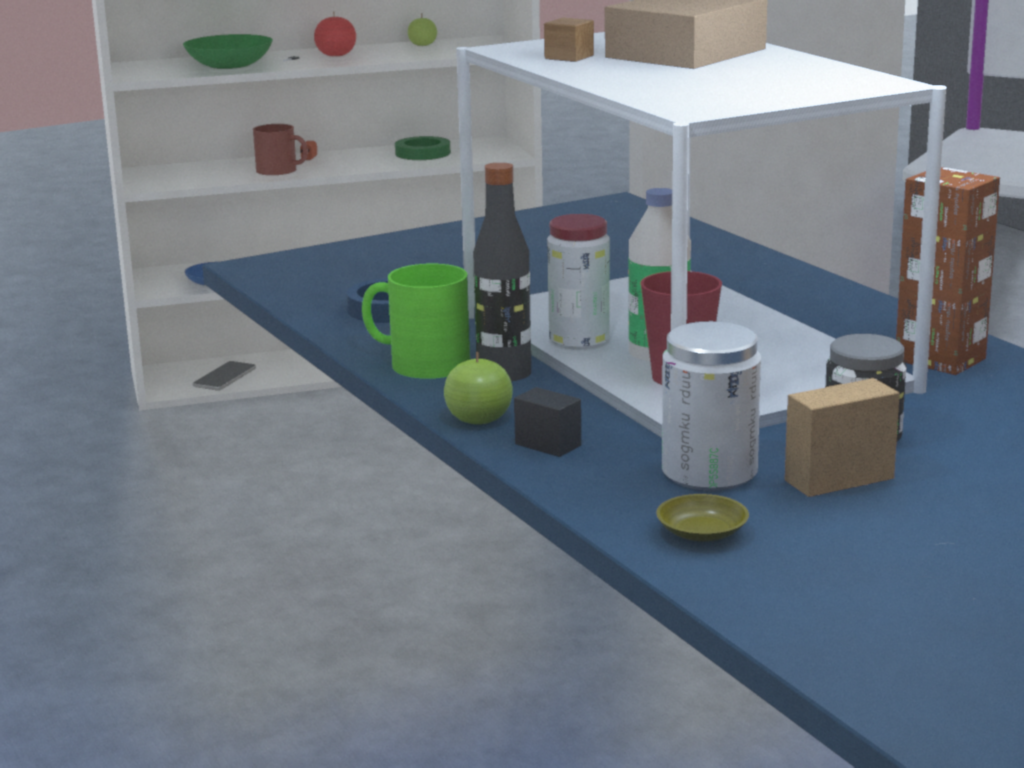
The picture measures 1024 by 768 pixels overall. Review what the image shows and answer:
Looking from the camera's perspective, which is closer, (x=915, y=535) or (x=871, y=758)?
(x=871, y=758)

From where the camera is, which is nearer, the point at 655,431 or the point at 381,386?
the point at 655,431

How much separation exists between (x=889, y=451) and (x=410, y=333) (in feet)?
1.79

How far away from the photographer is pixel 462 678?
252.4cm

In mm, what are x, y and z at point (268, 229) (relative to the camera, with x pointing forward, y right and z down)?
(3701, -513, -325)

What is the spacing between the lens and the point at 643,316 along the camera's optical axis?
6.204 feet

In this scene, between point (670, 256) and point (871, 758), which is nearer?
point (871, 758)

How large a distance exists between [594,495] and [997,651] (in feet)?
1.37

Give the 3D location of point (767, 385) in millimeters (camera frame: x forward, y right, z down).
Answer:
(1829, 266, 2)

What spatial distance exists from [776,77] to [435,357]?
46.6cm

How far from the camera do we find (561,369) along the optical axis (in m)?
1.91

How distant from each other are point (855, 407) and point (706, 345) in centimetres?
14.7

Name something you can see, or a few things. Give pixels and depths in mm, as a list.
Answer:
- jar (711,405): 1584 mm
- bowl (702,516): 1560 mm

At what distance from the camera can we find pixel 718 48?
1.86m

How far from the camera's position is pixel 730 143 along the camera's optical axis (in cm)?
323.6

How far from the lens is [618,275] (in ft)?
7.35

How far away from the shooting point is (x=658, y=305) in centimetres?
179.4

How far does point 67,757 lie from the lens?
2355mm
